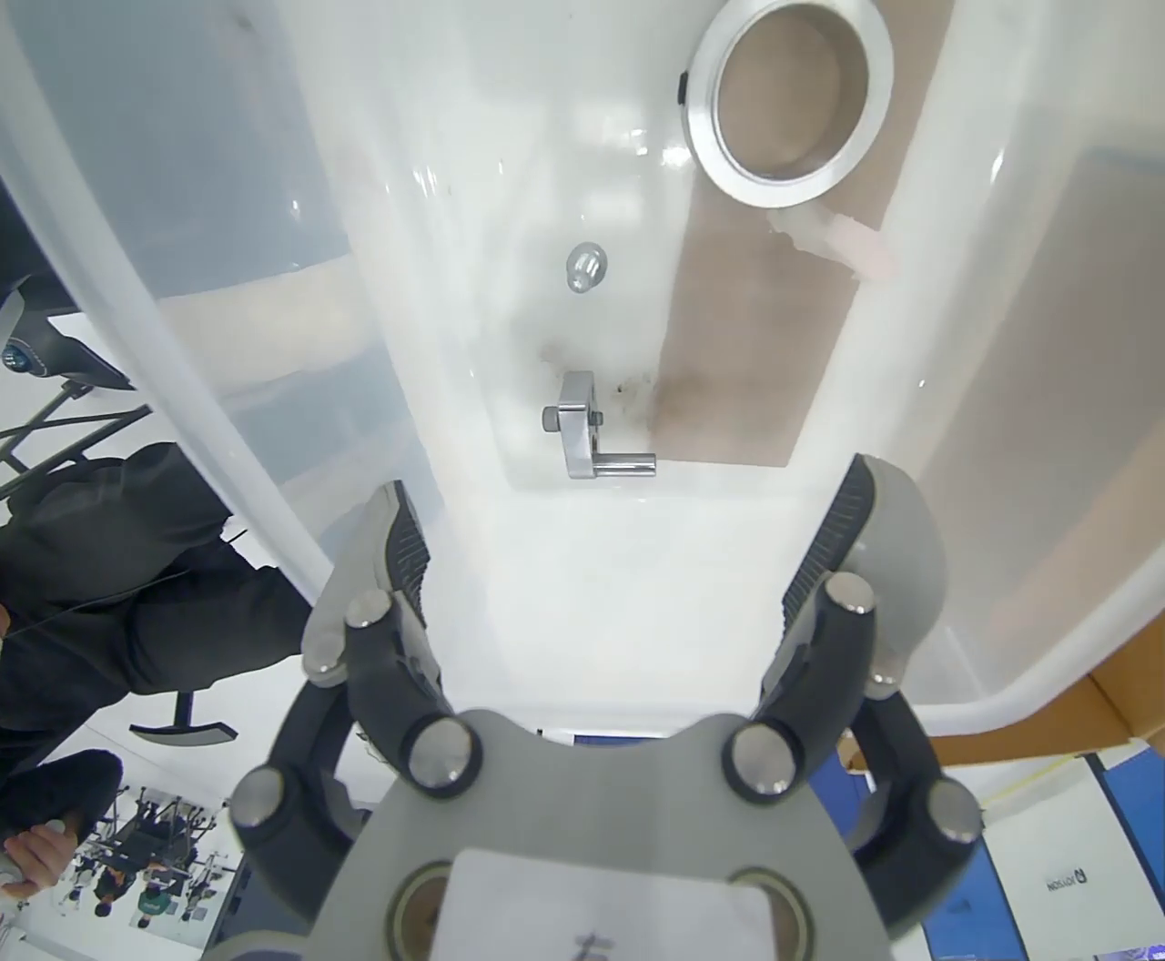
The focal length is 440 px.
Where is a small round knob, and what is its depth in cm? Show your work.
Position in the image: (586, 267)
Endpoints: (587, 242), (587, 291)
Size in the image = 291 - 242 = 49 px
Actual size: about 1.5 cm
Depth = focal length * actual size / size in the image = 440 * 1.5 / 49 = 13.5 cm
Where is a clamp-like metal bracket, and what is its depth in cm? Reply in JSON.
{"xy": [582, 437], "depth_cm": 16.1}
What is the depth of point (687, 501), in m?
0.209
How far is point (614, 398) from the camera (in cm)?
17.2
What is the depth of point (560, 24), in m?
0.101
